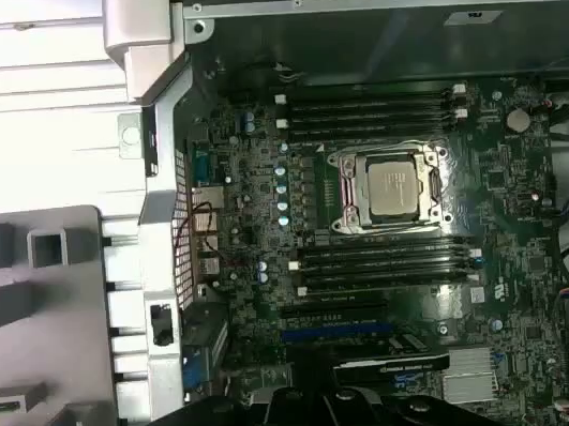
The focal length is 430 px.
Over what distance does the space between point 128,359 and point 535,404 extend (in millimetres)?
350

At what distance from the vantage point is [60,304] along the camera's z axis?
36.4 centimetres

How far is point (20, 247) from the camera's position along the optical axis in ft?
1.191

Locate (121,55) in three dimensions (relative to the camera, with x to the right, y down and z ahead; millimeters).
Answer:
(-84, -81, 215)

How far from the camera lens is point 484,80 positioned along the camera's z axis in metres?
0.361

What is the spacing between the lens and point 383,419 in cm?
10.9

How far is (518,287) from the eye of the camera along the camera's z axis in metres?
0.358

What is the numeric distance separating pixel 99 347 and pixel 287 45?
0.291m

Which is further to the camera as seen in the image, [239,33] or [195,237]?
[195,237]

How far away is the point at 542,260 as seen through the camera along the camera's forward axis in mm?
359

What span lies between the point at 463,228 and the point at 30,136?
38.6cm

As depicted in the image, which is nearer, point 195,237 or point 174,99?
point 174,99

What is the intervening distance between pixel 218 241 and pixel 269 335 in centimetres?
8.9

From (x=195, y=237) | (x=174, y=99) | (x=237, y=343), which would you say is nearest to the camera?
(x=174, y=99)

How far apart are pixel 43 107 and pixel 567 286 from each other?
1.582 feet

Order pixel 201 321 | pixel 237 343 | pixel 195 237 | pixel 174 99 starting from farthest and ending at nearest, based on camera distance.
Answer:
pixel 237 343 > pixel 195 237 > pixel 201 321 > pixel 174 99

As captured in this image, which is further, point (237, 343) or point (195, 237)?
point (237, 343)

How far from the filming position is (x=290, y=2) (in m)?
0.208

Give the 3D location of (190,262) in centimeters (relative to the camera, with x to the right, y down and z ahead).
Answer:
(-6.9, 3.7, 31.3)

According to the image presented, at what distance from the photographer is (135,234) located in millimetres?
372

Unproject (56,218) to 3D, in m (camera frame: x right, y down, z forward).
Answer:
(-0.197, 0.005, 0.364)

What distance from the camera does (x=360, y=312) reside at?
35.5 centimetres

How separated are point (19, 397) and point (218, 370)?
19.0 cm
